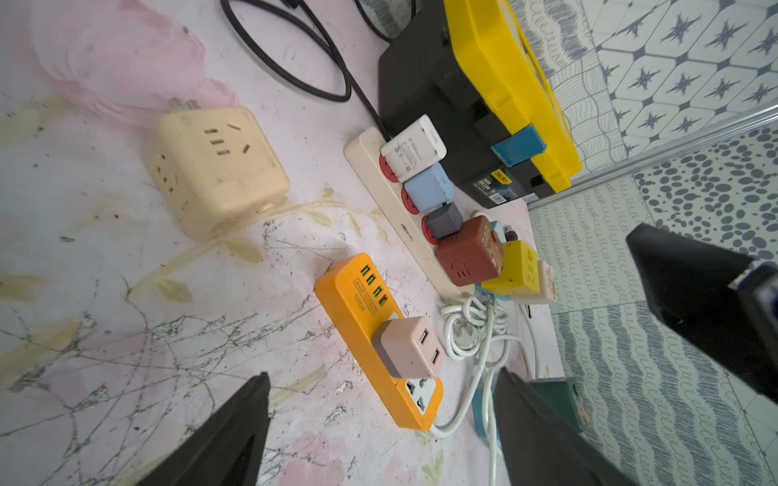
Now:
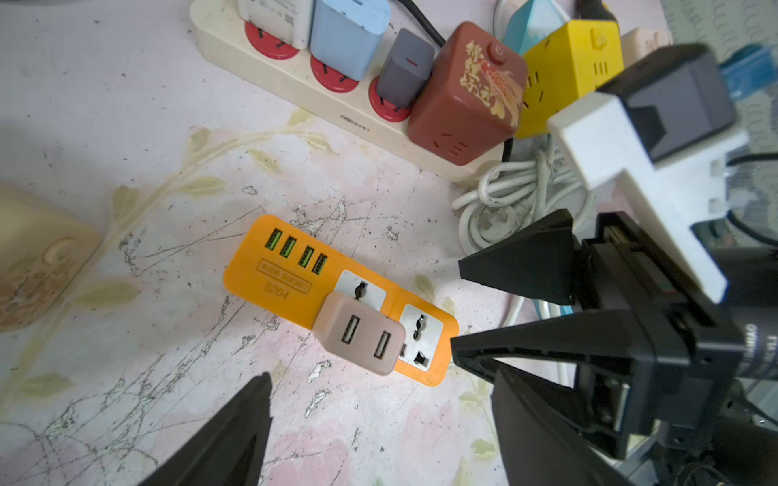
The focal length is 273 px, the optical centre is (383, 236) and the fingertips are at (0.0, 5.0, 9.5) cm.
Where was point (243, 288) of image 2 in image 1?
[343, 290]
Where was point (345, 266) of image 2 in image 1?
[394, 310]
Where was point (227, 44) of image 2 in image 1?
[368, 158]
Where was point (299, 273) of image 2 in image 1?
[372, 299]
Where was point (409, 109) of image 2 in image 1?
[438, 241]
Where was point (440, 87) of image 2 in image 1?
[470, 237]
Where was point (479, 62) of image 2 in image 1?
[488, 235]
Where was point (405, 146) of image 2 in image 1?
[428, 259]
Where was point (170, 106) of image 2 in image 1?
[320, 166]
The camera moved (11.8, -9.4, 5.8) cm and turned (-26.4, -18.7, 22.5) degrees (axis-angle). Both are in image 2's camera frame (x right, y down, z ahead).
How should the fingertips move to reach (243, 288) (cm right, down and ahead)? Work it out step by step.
In image 1: (343, 290)
Lens distortion: small
Corrected for the turn = (343, 290) rotated by (26.4, 18.7, -22.5) degrees = (431, 157)
Shift in x = 431 - 243 = 188 px
Pixels from centre = 431 - 383 = 48 px
Depth = (focal length * move right - pixels from centre * move ahead) / shift = (273 * 11.8 - 48 * 5.8) / 188 = (3221.4 - 278.4) / 188 = 2943 / 188 = 15.7 cm
Right of the camera: about -8.1 cm
Down from the camera: about 2.8 cm
From the fingertips = (right, down, depth) - fingertips = (-8.1, 2.8, 15.7) - (0.0, 5.0, 9.5) = (-8.1, -2.2, 6.2) cm
Between the fingers? no
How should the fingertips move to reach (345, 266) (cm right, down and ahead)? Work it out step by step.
In image 1: (394, 310)
Lens distortion: small
Corrected for the turn = (394, 310) rotated by (26.4, 18.7, -22.5) degrees = (491, 155)
Shift in x = 491 - 345 = 146 px
Pixels from centre = 491 - 383 = 108 px
Depth = (focal length * move right - pixels from centre * move ahead) / shift = (273 * 11.8 - 108 * 5.8) / 146 = (3221.4 - 626.4) / 146 = 2595 / 146 = 17.8 cm
Right of the camera: about -2.5 cm
Down from the camera: about 1.8 cm
From the fingertips = (right, down, depth) - fingertips = (-2.5, 1.8, 17.8) - (0.0, 5.0, 9.5) = (-2.5, -3.2, 8.3) cm
Between the fingers? no
